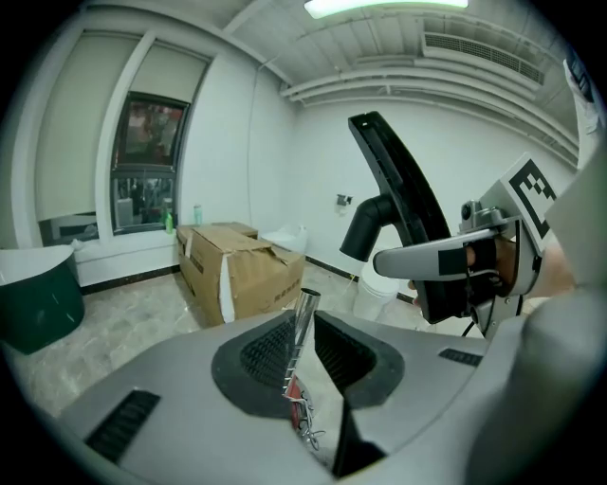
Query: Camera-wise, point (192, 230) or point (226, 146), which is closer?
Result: point (192, 230)
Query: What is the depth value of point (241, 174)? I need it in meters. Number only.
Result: 1.60
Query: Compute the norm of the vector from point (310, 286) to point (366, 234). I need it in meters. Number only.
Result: 1.57
